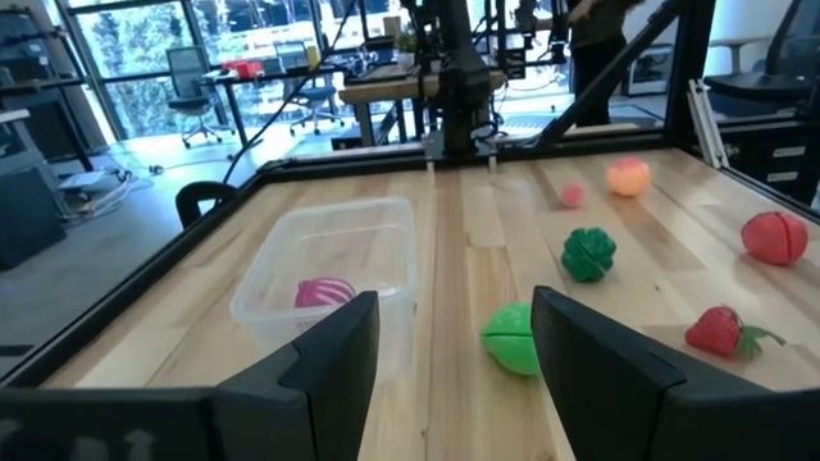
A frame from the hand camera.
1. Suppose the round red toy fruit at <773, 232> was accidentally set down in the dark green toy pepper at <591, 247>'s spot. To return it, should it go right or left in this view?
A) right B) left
A)
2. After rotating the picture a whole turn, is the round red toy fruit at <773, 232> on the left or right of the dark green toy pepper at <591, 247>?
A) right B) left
A)
